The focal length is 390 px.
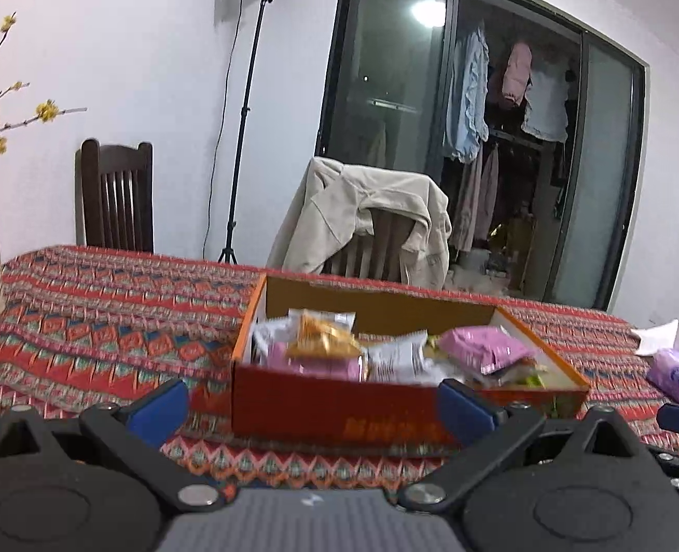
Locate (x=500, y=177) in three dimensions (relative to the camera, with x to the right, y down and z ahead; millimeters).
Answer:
(1587, -965, 3491)

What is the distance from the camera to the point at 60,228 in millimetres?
690

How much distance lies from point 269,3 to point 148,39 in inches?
37.86

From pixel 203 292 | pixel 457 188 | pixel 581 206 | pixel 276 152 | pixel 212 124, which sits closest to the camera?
pixel 203 292

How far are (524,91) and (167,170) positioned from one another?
99.32 inches

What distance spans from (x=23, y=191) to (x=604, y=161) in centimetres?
304.6

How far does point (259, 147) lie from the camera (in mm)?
1802

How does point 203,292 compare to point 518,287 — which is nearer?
point 203,292

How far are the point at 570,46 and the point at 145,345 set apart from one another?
331.3cm

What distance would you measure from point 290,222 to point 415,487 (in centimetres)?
126.2

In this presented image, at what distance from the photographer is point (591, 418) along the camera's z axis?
8.2 centimetres

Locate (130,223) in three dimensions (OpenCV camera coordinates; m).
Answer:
(-0.604, -0.159, 1.008)

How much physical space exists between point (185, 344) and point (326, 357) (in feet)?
0.63

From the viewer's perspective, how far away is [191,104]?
141.2cm

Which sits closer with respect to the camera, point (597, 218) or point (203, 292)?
point (203, 292)

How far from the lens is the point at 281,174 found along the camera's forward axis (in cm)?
188.0

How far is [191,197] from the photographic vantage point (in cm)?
158.8

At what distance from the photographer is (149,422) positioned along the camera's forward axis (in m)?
0.10

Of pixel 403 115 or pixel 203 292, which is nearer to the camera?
pixel 203 292

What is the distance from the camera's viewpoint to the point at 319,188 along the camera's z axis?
4.078ft

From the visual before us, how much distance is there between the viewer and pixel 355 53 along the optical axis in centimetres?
188.7

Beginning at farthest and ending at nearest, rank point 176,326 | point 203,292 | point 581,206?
point 581,206, point 203,292, point 176,326

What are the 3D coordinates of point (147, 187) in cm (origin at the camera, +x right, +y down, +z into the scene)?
(-59.3, -28.1, 108.0)
